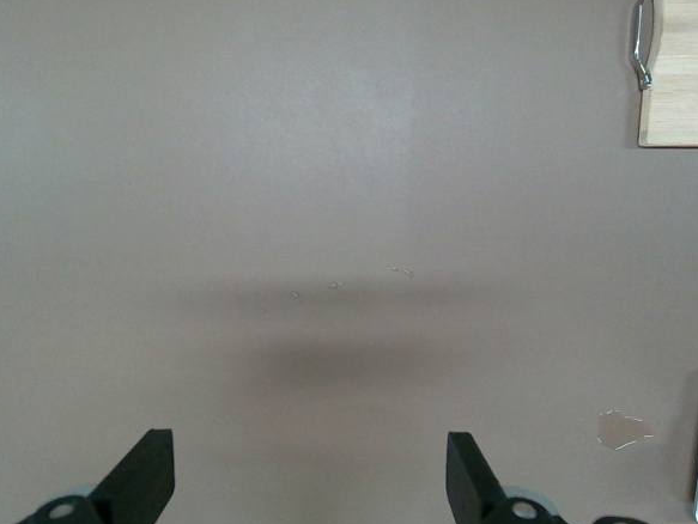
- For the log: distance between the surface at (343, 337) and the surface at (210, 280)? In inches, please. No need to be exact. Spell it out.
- seven inches
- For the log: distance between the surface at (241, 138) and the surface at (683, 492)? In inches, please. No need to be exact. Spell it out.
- twenty-seven inches
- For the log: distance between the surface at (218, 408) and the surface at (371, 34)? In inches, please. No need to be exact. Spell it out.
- eighteen inches
